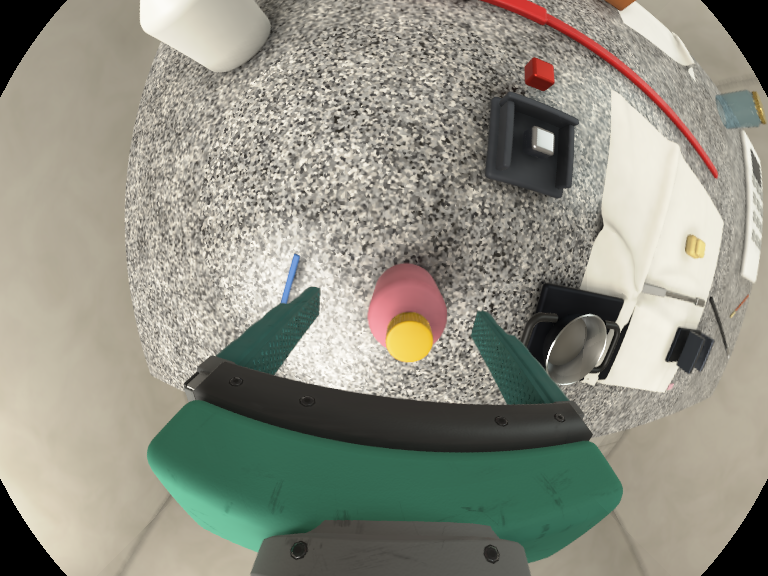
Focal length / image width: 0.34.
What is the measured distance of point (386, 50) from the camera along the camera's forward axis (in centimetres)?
21.3

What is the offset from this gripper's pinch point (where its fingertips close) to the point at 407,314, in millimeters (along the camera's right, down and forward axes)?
(6, -1, -21)

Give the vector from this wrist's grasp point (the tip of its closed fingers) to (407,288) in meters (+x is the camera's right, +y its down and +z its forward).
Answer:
(0.007, -0.020, -0.002)

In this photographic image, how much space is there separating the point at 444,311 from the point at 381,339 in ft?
0.19

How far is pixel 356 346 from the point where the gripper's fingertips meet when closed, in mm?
130

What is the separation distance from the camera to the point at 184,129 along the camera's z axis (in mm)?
244

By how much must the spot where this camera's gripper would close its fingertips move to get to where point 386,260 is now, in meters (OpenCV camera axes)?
(-0.009, -0.051, 0.078)

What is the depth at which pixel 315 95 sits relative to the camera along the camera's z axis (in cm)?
23.4

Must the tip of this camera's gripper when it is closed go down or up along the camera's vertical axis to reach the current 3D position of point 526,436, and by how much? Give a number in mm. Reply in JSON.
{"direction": "down", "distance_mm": 23}

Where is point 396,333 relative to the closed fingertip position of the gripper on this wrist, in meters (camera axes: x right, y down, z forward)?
(-0.003, 0.011, -0.030)

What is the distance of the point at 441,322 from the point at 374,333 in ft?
0.19

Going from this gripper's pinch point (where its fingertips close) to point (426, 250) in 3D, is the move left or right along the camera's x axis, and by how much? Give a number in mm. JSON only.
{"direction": "right", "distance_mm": 35}

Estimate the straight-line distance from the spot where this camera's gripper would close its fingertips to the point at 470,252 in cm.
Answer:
12.5

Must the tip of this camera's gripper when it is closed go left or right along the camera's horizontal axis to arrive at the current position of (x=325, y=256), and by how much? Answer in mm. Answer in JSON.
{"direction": "left", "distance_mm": 78}

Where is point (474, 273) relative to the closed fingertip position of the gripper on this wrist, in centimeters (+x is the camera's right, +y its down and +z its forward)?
(9.2, -3.7, 7.6)

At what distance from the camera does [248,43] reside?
0.18 m

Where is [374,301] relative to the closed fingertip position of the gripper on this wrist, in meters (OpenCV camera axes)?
(-0.019, -0.009, 0.007)

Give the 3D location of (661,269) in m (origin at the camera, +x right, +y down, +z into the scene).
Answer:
(0.474, -0.032, 0.256)

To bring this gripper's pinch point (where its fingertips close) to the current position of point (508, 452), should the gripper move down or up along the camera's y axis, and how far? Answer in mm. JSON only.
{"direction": "down", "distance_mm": 24}

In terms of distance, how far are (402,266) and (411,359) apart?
0.361 feet
